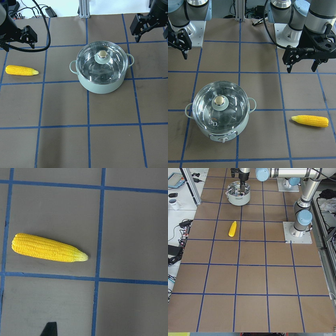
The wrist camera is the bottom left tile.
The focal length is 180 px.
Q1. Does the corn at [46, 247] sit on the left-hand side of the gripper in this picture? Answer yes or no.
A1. yes

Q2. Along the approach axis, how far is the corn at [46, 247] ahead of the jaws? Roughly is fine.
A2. 0.28 m

